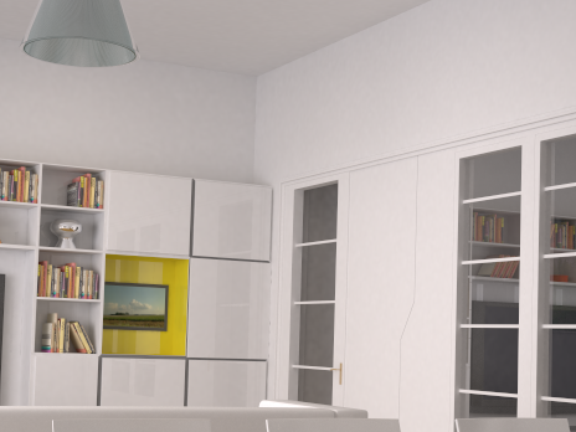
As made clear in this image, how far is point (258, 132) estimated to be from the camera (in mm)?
9735

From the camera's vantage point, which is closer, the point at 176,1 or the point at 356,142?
the point at 176,1

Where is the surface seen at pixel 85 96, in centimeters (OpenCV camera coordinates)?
(-167, -98, 907)

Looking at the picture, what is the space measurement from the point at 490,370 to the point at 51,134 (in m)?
4.14

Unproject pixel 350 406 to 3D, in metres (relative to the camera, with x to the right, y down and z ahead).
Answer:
(0.46, 1.40, 8.05)

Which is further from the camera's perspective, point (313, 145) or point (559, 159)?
point (313, 145)

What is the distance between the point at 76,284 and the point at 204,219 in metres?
1.20

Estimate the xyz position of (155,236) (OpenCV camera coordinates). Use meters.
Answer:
(-1.07, 0.17, 8.84)

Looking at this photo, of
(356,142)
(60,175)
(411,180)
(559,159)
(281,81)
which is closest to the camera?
(559,159)

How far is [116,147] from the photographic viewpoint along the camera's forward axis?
361 inches

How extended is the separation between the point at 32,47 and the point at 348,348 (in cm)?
439

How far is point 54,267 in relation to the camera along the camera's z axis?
8486 millimetres

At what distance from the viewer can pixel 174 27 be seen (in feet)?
27.5

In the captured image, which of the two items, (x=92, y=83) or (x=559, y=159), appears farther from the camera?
(x=92, y=83)

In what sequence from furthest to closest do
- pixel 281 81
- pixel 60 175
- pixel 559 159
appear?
1. pixel 281 81
2. pixel 60 175
3. pixel 559 159

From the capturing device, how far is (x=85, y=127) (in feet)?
29.7

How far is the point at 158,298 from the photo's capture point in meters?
9.11

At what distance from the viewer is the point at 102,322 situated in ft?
28.1

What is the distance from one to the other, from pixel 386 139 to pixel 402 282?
1056 mm

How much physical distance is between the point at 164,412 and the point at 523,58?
330 cm

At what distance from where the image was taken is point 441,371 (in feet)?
23.4

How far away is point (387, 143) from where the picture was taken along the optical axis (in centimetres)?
790

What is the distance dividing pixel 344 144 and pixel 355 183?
1.19 ft
